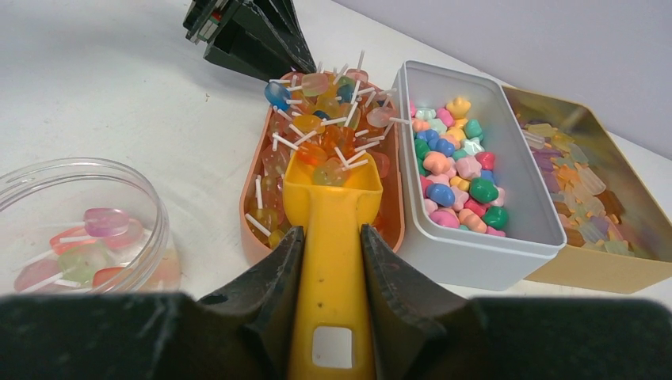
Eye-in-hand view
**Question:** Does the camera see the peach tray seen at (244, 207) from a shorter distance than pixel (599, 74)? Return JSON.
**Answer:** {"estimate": true}

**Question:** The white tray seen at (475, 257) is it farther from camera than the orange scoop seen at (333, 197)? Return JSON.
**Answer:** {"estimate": true}

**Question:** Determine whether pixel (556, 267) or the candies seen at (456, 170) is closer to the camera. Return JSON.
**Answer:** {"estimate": "pixel (556, 267)"}

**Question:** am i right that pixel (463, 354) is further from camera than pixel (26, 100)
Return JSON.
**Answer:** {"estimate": false}

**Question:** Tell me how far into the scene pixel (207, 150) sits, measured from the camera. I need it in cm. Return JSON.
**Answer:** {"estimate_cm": 27.5}

